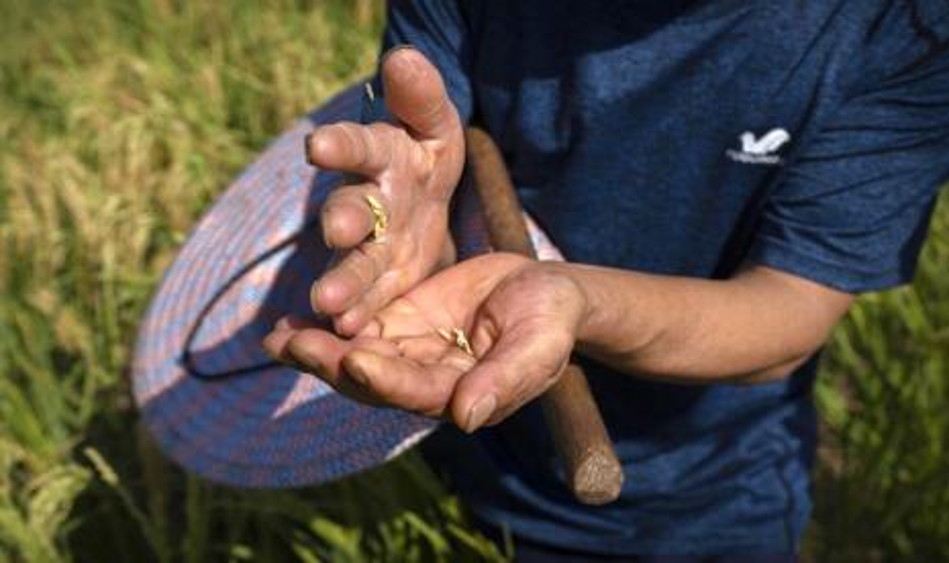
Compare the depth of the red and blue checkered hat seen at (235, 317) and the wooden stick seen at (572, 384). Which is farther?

It would be the red and blue checkered hat.

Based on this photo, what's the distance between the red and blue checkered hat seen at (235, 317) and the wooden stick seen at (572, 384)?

Roughly 0.487 m.

